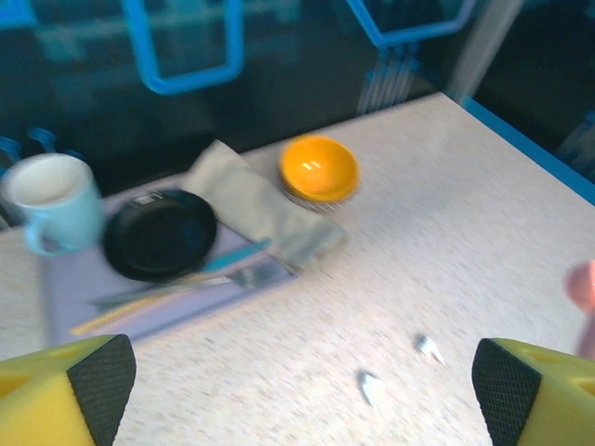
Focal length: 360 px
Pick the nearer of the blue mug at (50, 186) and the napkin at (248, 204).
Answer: The blue mug
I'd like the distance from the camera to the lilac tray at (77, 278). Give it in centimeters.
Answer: Approximately 44.1 cm
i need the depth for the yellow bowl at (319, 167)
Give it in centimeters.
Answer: Approximately 54.8 cm
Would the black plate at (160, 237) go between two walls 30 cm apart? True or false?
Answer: True
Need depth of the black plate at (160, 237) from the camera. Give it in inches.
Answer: Approximately 19.0 in
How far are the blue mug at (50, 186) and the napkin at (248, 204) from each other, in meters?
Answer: Approximately 0.242 m
